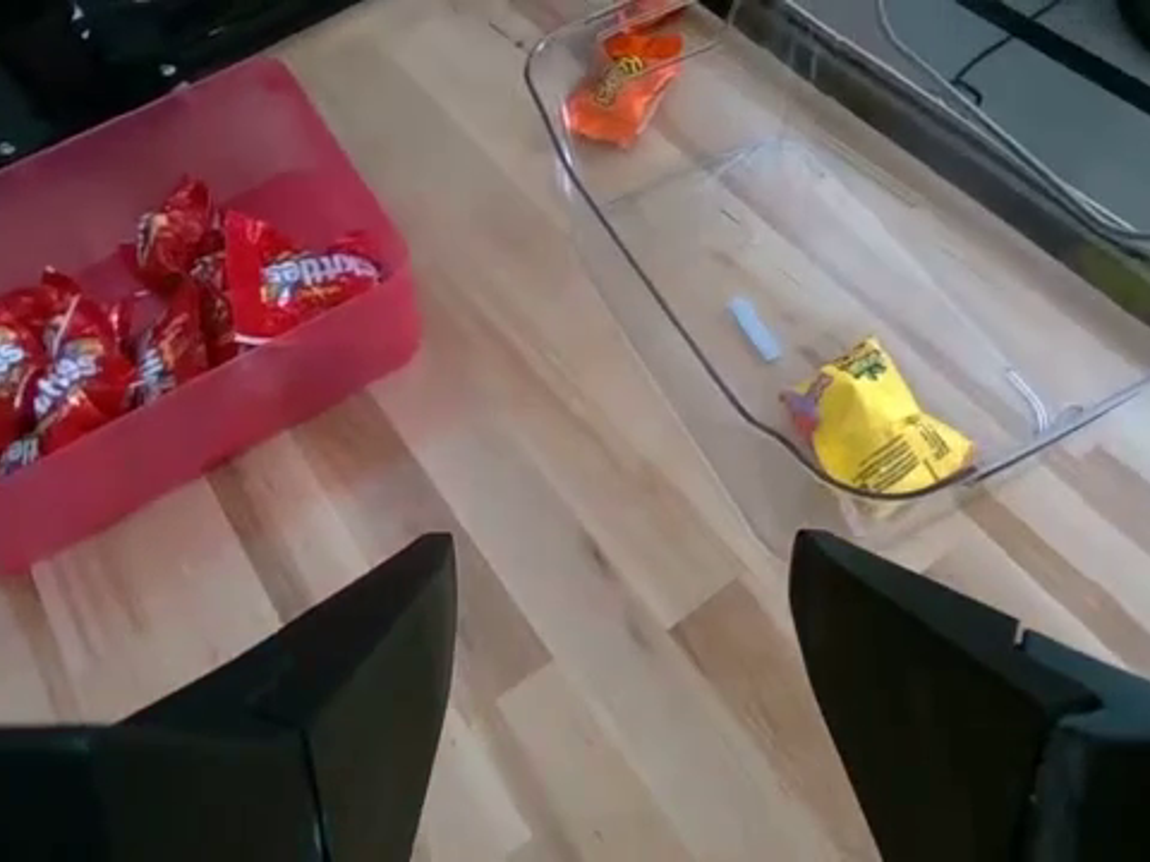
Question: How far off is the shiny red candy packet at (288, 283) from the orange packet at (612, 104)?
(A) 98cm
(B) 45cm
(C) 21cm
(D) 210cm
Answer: (C) 21cm

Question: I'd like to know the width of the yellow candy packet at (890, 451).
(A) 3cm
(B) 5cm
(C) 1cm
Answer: (B) 5cm

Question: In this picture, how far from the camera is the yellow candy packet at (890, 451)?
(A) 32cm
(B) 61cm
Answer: (A) 32cm

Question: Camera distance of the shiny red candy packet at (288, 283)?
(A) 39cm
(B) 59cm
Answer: (A) 39cm

